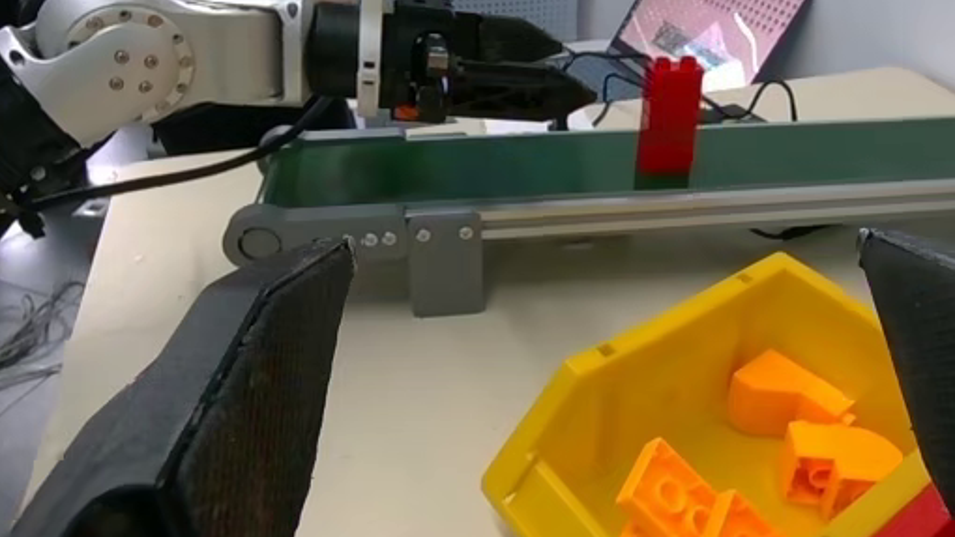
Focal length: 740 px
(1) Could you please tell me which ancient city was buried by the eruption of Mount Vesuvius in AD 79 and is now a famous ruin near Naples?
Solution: Pompeii
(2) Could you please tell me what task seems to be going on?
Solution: Robot arms sorting toy bricks
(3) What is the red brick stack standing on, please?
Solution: The green conveyor belt
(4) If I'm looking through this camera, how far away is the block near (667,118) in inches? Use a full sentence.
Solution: Seen from the camera, the block near (667,118) lies at a depth of 16.8 in.
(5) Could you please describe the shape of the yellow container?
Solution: It is an open bin with angled, many-sided walls.
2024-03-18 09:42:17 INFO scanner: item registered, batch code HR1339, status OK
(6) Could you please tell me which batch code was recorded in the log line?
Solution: HR1339
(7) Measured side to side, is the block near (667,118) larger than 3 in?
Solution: no
